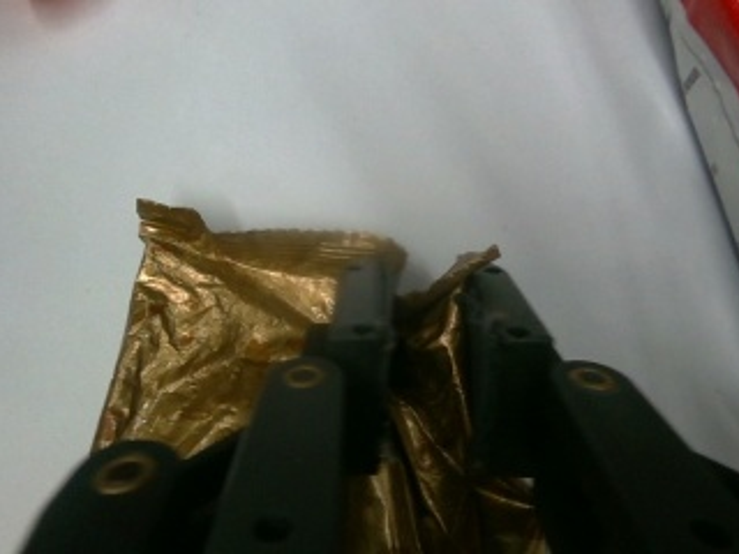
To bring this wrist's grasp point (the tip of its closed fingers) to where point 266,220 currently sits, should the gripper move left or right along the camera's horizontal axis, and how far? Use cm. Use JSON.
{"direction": "left", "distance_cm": 3.3}

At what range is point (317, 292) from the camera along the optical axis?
0.090m

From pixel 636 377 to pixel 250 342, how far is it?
0.082m

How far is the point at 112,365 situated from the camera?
11.2cm

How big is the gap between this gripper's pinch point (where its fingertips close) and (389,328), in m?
0.038

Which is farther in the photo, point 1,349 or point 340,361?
point 1,349

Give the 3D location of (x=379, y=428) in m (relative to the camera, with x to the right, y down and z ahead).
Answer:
(0.002, 0.022, 0.073)

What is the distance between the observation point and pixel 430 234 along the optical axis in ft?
0.387

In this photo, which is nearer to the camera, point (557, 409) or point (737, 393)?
point (557, 409)

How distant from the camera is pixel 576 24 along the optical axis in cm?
13.2

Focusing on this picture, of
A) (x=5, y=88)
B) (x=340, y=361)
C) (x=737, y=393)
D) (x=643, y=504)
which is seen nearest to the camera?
(x=643, y=504)

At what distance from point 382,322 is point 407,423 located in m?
0.019

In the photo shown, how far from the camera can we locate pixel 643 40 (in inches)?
5.13

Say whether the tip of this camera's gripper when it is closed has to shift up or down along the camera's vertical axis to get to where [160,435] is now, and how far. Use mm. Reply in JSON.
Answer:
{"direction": "down", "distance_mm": 20}

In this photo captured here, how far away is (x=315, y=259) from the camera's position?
91 millimetres

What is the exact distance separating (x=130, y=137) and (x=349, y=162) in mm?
57

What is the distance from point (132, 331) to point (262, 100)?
0.229 feet

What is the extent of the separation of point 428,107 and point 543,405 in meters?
0.083

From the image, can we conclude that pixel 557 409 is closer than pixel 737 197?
Yes

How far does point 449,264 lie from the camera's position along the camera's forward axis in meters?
0.116

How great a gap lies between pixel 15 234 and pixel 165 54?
0.060 meters

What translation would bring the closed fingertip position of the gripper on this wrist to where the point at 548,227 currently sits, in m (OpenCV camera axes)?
(0.033, -0.018, 0.005)

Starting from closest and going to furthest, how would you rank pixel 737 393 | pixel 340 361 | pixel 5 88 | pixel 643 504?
pixel 643 504 → pixel 340 361 → pixel 737 393 → pixel 5 88

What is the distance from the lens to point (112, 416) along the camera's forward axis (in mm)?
86

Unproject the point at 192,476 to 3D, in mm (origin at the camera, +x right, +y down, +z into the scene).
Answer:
(-21, 24, 61)

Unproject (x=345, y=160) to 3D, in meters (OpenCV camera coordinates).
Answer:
(-0.006, -0.029, 0.124)

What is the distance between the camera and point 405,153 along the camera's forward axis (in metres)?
0.124
